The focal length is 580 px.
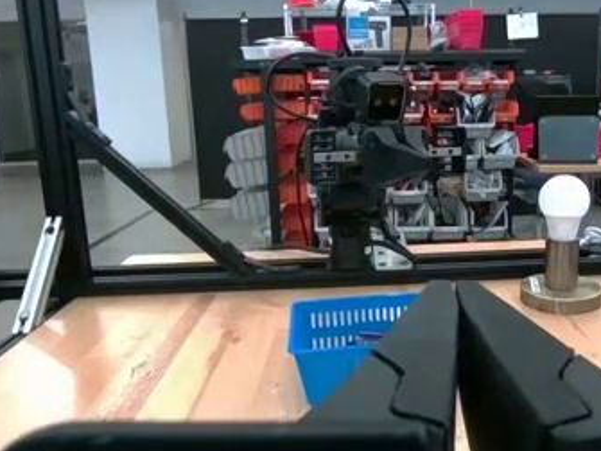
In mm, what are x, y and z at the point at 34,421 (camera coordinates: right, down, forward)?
(-211, 158, 518)

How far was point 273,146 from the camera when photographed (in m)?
2.60

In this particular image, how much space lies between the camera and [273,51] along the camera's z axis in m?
2.53

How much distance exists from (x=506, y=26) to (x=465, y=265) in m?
3.79

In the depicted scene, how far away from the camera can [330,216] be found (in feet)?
2.55

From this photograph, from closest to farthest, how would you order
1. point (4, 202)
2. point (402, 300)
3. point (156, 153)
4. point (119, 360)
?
point (402, 300)
point (119, 360)
point (4, 202)
point (156, 153)

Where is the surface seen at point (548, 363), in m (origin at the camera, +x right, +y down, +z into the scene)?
(0.030, 0.017, 0.067)

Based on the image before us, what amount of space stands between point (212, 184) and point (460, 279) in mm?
3361

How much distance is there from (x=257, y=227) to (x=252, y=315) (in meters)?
2.19

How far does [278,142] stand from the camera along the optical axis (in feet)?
8.57

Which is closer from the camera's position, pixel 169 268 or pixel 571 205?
pixel 571 205

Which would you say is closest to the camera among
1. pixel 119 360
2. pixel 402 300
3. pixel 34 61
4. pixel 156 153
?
pixel 402 300

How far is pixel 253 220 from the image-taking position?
2.85 metres

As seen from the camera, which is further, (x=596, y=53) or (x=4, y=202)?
(x=4, y=202)

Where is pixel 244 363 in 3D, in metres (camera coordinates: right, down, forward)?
(-0.051, 0.133, 0.585)

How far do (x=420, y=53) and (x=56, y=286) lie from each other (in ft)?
5.69

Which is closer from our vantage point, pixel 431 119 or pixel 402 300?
pixel 402 300

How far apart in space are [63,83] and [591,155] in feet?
6.35

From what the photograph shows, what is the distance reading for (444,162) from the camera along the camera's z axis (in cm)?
63.7

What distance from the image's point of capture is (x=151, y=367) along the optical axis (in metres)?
0.59

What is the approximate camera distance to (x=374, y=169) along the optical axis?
59.2 cm

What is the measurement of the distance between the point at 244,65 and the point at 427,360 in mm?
2649

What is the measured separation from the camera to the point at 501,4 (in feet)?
14.91
